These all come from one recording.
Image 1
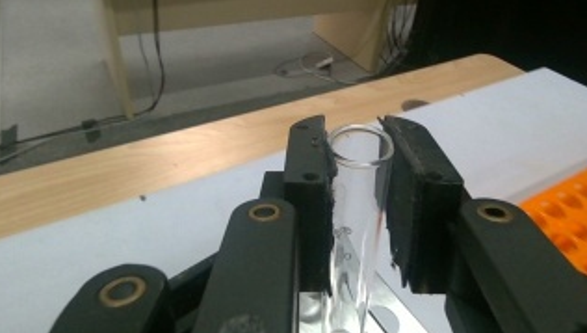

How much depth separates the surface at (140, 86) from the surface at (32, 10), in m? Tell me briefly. by 0.66 m
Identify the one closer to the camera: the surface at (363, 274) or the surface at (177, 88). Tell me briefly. Looks like the surface at (363, 274).
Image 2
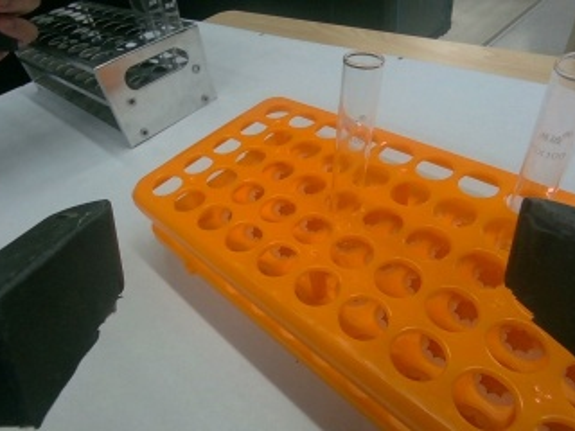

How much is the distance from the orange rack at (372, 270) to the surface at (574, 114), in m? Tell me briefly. About 0.09 m.
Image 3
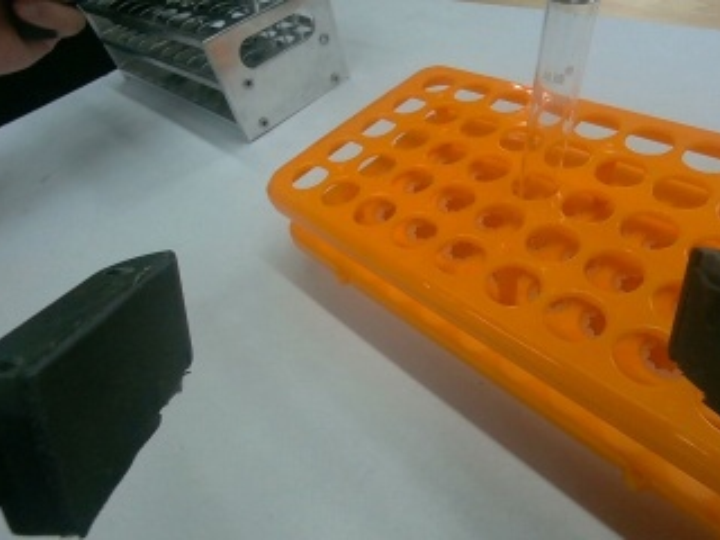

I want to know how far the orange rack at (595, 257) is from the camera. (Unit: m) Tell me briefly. Roughly 0.16 m.
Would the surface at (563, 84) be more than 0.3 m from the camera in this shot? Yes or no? No.
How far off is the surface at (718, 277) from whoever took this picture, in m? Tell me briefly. That's 0.07 m.
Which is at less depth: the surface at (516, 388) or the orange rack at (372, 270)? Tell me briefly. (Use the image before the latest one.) Going with the surface at (516, 388).
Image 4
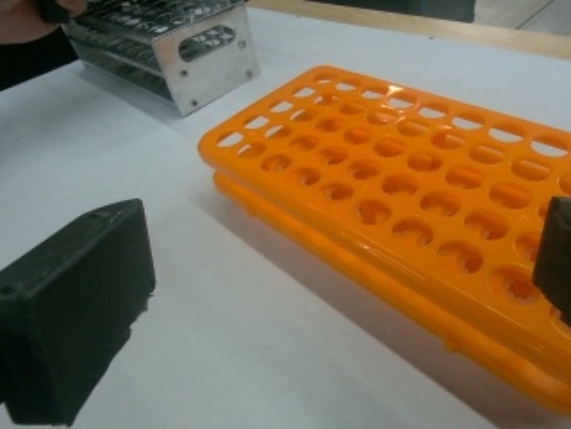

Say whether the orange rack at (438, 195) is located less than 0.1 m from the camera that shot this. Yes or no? No.
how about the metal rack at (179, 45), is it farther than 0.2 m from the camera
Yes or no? Yes.
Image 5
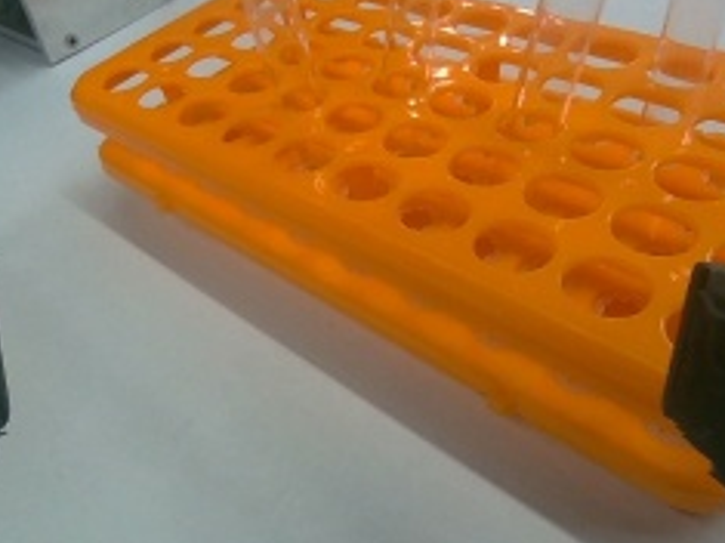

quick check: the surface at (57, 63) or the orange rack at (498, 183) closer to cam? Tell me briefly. The orange rack at (498, 183) is closest.
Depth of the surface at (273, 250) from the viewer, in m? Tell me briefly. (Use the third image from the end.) The depth is 0.27 m.
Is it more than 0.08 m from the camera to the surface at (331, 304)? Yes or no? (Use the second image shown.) Yes.
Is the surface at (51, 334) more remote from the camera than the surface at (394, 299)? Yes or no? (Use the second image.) No.
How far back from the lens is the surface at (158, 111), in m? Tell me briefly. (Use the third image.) Maybe 0.43 m.
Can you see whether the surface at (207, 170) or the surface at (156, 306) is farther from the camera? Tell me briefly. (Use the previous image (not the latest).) The surface at (207, 170) is the farther one.
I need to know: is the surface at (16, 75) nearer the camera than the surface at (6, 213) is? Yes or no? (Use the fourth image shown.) No.
